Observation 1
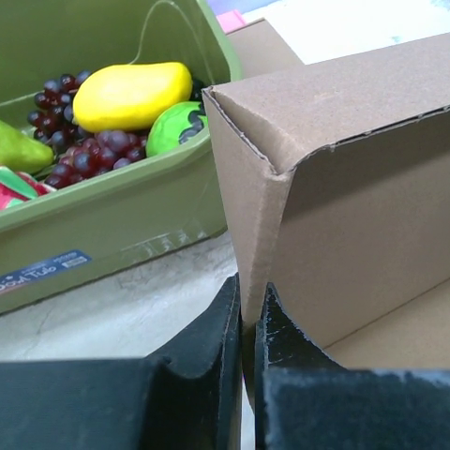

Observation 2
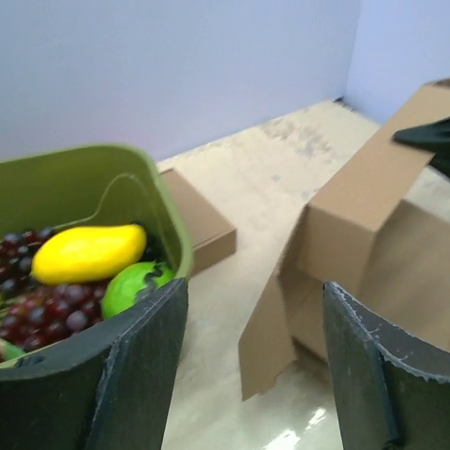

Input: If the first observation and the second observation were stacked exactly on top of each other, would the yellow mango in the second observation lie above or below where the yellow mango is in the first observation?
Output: below
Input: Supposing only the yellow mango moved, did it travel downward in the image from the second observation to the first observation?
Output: no
